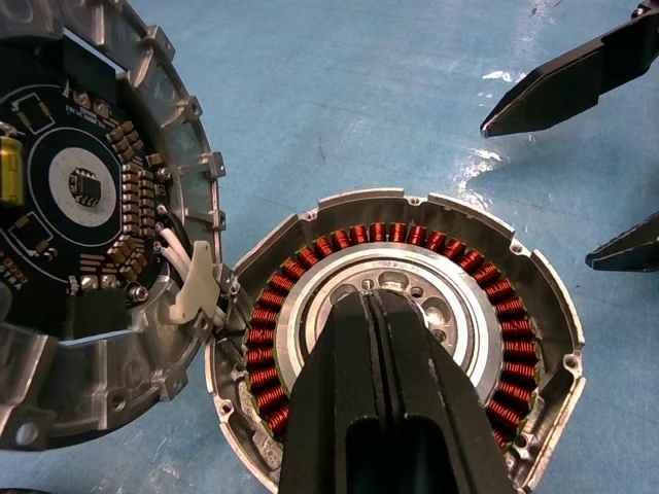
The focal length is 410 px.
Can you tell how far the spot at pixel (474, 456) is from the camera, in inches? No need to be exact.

about 2 in

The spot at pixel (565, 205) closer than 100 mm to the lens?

no

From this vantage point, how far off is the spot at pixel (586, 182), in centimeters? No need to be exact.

about 18 cm

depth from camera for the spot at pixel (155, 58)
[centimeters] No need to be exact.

about 10 cm

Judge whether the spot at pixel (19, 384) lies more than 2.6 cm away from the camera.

yes

